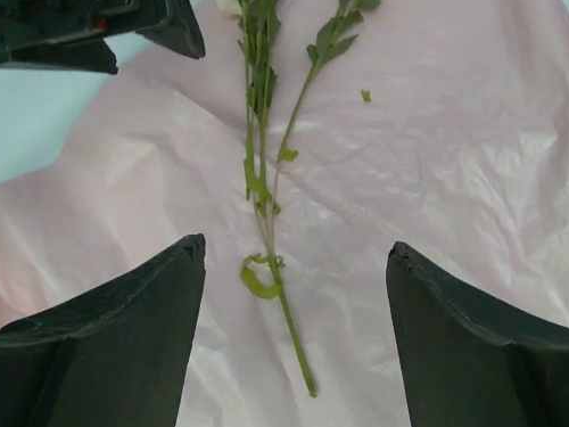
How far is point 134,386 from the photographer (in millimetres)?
92

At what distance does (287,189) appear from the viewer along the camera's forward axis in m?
0.362

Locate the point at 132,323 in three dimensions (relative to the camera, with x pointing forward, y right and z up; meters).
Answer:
(0.089, -0.030, -0.022)

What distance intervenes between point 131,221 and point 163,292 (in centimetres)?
26.9

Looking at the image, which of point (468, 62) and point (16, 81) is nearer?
point (468, 62)

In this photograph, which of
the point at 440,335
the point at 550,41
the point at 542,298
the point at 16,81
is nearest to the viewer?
the point at 440,335

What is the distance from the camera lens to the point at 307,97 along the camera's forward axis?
387 millimetres

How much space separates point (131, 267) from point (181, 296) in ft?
0.793

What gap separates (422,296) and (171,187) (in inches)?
11.54

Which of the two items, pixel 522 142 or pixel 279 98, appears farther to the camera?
pixel 279 98

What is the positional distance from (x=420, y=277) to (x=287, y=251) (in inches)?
9.50

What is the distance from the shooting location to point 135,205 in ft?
1.193

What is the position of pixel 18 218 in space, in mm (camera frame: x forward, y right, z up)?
(371, -218, -4)

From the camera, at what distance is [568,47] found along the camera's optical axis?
349 mm

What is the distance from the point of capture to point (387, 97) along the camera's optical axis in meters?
0.380

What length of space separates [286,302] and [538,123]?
24.3cm

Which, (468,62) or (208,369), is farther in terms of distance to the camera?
(468,62)

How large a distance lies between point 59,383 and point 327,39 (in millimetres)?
382

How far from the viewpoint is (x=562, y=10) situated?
35.7 cm

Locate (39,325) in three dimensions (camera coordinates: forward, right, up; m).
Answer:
(0.079, -0.042, -0.019)

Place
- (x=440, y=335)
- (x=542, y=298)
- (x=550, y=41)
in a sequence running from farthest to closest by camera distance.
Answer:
(x=550, y=41), (x=542, y=298), (x=440, y=335)

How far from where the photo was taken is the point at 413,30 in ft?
1.307

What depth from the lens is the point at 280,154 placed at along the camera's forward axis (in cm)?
37.0
